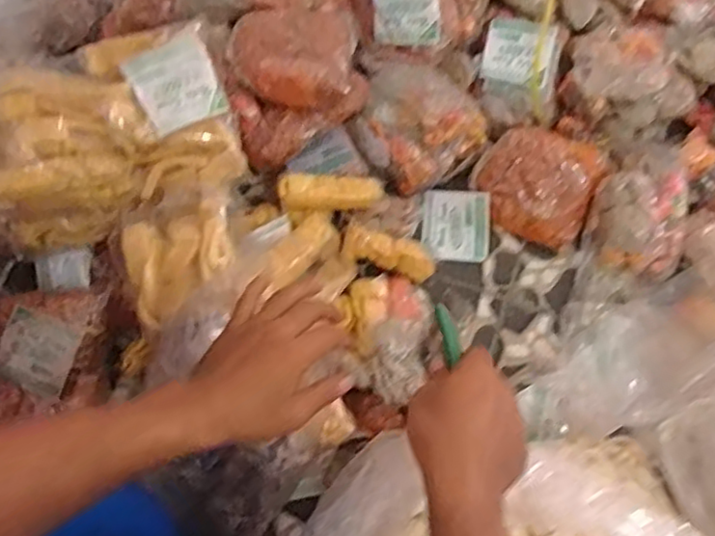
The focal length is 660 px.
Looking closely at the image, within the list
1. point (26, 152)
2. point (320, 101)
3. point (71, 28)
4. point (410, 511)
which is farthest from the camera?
point (71, 28)

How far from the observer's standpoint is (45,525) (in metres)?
0.43

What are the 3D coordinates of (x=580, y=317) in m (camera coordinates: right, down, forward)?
(0.301, 0.067, 0.880)

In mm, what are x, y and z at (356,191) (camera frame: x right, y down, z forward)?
(-1, -102, 875)

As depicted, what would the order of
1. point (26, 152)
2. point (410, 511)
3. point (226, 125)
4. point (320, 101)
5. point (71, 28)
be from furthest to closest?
1. point (71, 28)
2. point (320, 101)
3. point (226, 125)
4. point (26, 152)
5. point (410, 511)

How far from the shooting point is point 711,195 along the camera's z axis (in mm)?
890

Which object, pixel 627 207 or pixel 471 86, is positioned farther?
pixel 471 86

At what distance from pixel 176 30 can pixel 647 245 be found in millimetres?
628

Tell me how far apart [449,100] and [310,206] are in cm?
23.4

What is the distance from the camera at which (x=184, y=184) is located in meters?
0.77

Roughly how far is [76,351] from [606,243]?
26.56 inches

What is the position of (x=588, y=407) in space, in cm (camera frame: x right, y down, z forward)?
(28.4, 17.2, 80.4)

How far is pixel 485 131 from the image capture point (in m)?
0.92

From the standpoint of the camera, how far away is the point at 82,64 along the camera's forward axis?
2.435ft

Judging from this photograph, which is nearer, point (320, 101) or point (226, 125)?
point (226, 125)

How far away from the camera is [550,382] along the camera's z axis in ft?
2.76

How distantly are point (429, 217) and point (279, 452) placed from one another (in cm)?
39.8

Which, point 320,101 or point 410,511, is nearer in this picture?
point 410,511

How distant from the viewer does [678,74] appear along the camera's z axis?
87.0cm

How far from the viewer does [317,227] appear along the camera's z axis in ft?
2.80

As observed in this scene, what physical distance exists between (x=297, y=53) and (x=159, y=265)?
31.6cm

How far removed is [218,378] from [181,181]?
1.099 ft

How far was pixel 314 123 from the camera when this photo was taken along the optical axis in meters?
0.87
